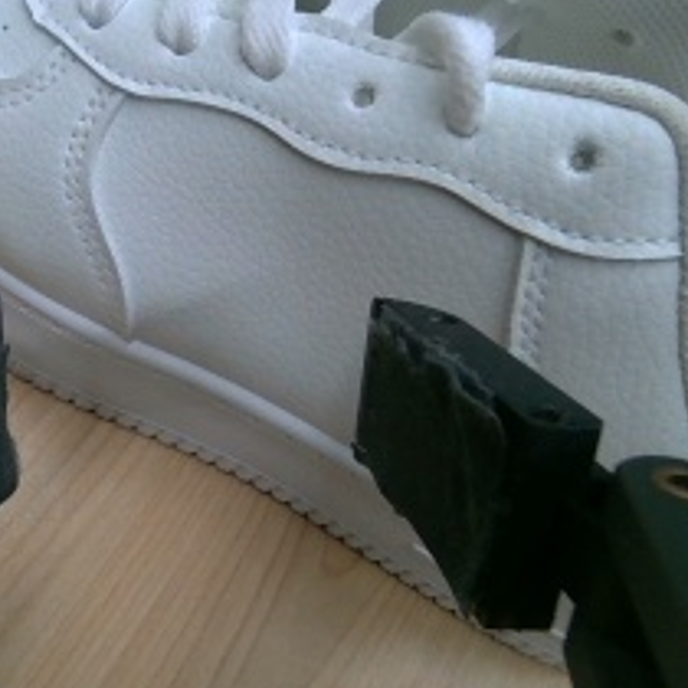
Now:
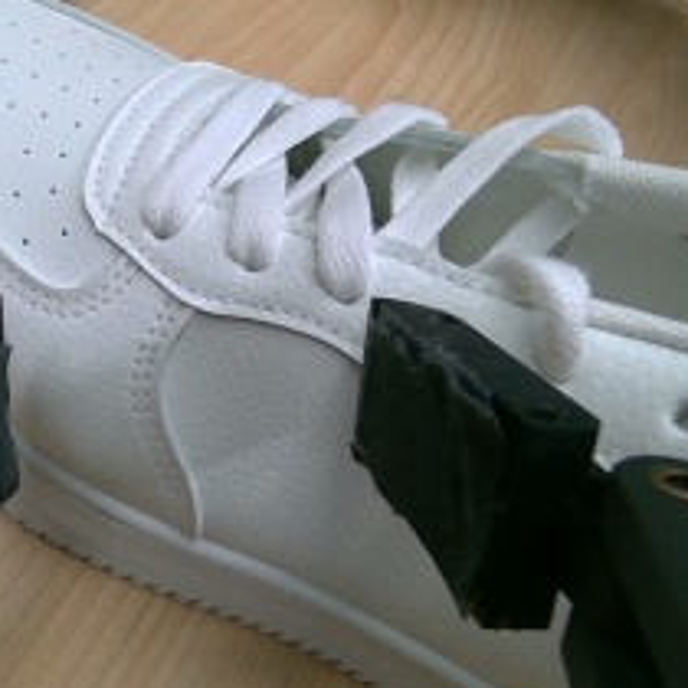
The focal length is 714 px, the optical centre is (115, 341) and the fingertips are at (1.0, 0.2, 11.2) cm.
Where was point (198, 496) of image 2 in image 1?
[128, 286]
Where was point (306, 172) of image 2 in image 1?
out of view
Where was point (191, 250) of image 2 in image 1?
[123, 36]
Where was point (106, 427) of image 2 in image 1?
[40, 215]
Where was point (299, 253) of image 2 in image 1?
[225, 34]
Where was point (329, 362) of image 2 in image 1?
[251, 139]
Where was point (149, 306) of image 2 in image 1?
[81, 92]
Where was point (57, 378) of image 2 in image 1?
out of view
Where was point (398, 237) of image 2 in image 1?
[326, 16]
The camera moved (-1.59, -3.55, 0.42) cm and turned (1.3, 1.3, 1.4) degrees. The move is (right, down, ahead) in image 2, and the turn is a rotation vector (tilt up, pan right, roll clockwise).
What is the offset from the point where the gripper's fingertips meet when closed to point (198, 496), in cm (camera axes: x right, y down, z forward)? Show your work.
Match in image 1: (128, 286)
Lens distortion: small
Without the rotation = (128, 286) rotated by (-1.3, -1.3, -1.4) degrees = (111, 302)
Parallax in y = 302 - 496 = -194 px
Pixels from centre = 302 - 341 = -39 px
Depth = (focal length * move down - pixels from centre * move ahead) / parallax = (714 * (-3.55) - (-39) * 0.42) / (-194) = (-2534.7 - (-16.38)) / (-194) = -2518.32 / (-194) = 13.0 cm
Right of the camera = (x - centre x) * depth / focal length = (198 - 115) * 13.0 / 714 = 1.5 cm
Down from the camera = (y - centre y) * depth / focal length = (496 - 341) * 13.0 / 714 = 2.8 cm
From the fingertips = (right, down, depth) - fingertips = (1.5, 2.8, 13.0) - (1.0, 0.2, 11.2) = (0.5, 2.6, 1.8) cm
Between the fingers? no
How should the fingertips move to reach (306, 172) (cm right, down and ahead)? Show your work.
Match in image 1: out of view, so can't triangulate
Depth by eye ~ 13.0 cm
Right of the camera = (x - centre x) * depth / focal length = (306 - 115) * 13.0 / 714 = 3.5 cm
Down from the camera = (y - centre y) * depth / focal length = (172 - 341) * 13.0 / 714 = -3.1 cm
From the fingertips = (right, down, depth) - fingertips = (3.5, -3.1, 13.0) - (1.0, 0.2, 11.2) = (2.5, -3.3, 1.8) cm
Between the fingers? no
